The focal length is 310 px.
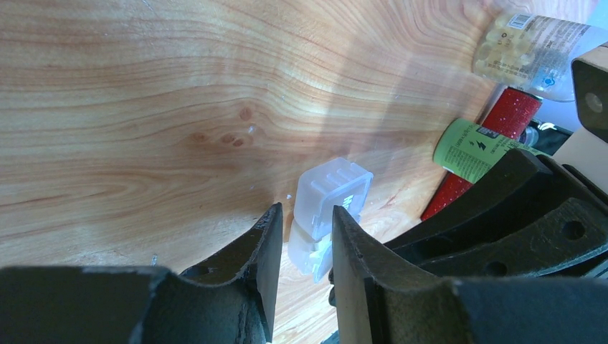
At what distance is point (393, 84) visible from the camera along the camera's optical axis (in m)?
0.175

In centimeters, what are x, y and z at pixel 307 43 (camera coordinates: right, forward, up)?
(-0.1, 11.4, 4.9)

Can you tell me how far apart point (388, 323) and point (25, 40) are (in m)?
0.089

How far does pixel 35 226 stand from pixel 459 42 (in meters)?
0.241

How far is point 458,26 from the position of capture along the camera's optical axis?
0.644ft

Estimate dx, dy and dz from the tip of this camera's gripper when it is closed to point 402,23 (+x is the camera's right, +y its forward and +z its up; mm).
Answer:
(47, 1, 92)

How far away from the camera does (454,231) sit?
0.508ft

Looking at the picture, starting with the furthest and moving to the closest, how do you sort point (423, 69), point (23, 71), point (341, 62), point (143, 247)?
point (423, 69) > point (341, 62) > point (143, 247) > point (23, 71)

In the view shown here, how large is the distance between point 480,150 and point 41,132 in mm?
288

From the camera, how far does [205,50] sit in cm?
8.9

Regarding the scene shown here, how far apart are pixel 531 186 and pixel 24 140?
183 millimetres

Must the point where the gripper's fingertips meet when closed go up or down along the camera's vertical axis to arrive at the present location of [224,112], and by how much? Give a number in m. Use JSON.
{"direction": "up", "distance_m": 0.038}

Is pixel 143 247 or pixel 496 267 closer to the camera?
pixel 143 247

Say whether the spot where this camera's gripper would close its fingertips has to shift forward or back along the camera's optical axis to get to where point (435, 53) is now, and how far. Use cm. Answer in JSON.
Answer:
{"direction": "forward", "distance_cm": 4.3}

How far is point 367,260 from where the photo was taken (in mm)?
84

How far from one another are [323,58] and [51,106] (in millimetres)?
90

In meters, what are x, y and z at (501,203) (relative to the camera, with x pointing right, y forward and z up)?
(0.092, 0.147, -0.014)

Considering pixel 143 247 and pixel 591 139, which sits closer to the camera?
pixel 143 247

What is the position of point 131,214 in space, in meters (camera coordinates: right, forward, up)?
(-0.057, 0.098, -0.013)

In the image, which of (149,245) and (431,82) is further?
(431,82)

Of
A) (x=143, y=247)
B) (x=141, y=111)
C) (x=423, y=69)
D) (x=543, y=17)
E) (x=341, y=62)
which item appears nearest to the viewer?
(x=141, y=111)

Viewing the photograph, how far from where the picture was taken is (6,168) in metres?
0.070

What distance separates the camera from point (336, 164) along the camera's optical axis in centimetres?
16.2

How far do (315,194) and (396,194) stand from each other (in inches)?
6.16

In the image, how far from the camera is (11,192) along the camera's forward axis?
7.3 centimetres

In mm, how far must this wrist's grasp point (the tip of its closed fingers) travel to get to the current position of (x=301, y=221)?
7

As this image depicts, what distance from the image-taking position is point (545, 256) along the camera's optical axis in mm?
121
